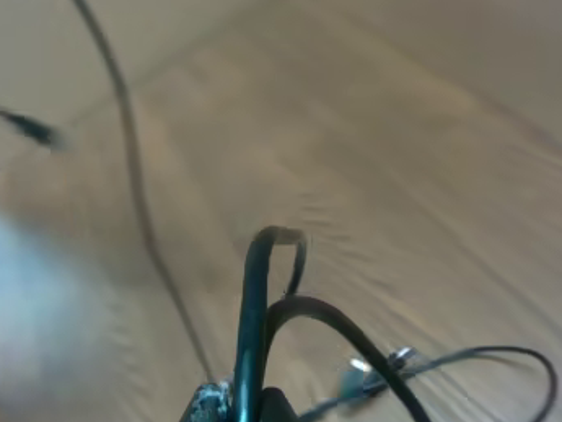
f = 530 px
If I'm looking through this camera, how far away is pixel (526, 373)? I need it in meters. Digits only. 0.472
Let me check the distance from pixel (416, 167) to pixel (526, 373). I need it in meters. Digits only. 0.279
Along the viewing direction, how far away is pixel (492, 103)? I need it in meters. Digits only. 0.691
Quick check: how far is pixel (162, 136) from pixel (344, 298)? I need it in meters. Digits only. 0.450
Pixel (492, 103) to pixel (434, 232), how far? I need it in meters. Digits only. 0.214
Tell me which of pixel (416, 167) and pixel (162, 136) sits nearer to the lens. pixel (416, 167)
